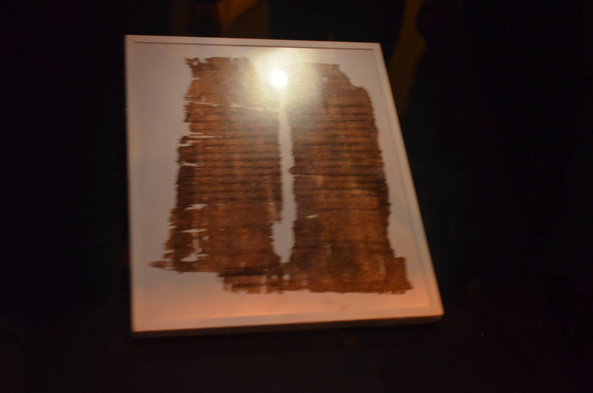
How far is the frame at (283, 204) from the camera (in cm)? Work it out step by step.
Edge pixels: (127, 189), (415, 189)
Actual size ~ 24.2 cm
Size in pixels = 415 - 127 = 288 px
Focal length ~ 790 px
Depth = focal length * actual size / size in pixels = 790 * 24.2 / 288 = 66.4 cm
